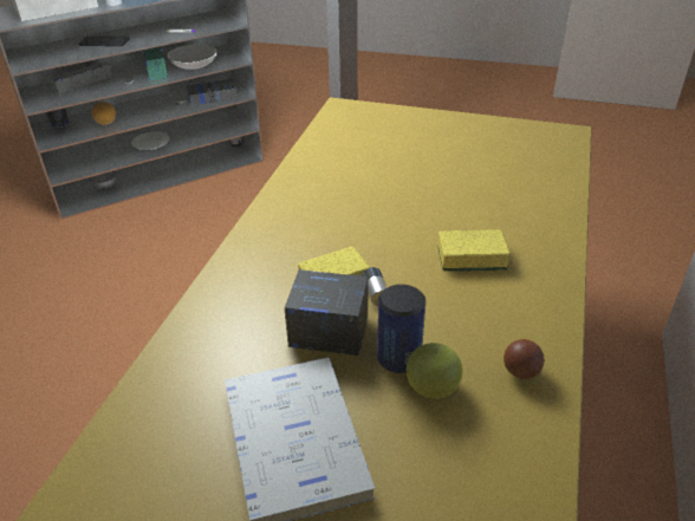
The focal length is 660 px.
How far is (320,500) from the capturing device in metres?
0.783

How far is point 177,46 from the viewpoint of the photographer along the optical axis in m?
2.466

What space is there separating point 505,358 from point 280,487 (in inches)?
14.37

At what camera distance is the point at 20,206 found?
243.2cm

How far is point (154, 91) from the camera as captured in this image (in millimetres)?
2513

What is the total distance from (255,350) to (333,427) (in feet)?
0.675

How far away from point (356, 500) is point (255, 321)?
0.357m

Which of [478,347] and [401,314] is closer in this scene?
[401,314]

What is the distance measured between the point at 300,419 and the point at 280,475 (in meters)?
0.086

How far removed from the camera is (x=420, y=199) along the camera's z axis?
4.370ft

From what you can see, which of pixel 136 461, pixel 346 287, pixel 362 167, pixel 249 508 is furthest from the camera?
pixel 362 167

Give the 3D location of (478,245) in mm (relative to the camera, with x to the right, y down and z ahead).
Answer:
(226, -27, 1150)

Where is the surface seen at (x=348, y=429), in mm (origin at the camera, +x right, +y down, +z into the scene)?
(1, 220, 863)

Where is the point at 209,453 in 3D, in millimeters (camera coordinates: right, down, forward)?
(-181, 253, 865)

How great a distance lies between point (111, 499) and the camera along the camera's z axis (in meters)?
0.814

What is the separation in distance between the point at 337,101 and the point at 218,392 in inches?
38.25

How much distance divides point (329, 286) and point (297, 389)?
16.7cm

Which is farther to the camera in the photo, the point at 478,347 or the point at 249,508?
the point at 478,347

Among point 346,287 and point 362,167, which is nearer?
point 346,287

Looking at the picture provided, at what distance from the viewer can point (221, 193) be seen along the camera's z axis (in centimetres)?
248.0

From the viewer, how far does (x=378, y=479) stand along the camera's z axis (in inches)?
32.77

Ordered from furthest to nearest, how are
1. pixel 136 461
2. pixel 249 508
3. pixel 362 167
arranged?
pixel 362 167
pixel 136 461
pixel 249 508

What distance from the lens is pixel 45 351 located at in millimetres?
1847
